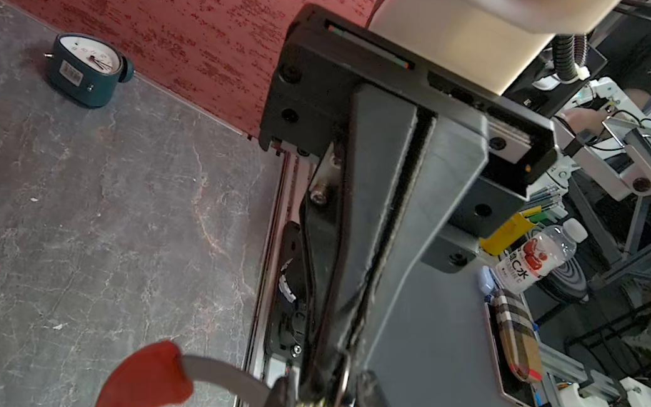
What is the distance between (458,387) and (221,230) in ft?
1.359

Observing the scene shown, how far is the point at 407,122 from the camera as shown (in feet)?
0.411

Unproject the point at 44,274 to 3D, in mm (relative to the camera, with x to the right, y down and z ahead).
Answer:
(-278, 63, 428)

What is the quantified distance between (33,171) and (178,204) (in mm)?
165

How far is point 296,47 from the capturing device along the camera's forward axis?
0.418 ft

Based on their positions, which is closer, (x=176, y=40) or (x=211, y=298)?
(x=211, y=298)

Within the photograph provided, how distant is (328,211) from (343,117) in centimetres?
3.4

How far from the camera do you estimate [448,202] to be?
12.3cm

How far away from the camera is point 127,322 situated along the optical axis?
1.468ft

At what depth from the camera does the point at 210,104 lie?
0.778 metres

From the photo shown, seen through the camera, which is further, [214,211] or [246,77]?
[246,77]

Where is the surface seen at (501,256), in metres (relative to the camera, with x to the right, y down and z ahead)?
(0.400, 0.108, 0.974)

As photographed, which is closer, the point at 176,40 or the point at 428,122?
the point at 428,122

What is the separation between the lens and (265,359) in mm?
513

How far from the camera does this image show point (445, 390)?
2.119 ft

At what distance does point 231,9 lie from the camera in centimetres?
66.2

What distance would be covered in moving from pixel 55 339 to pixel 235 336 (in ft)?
0.589

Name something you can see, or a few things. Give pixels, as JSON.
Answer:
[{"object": "keyring", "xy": [228, 377]}]
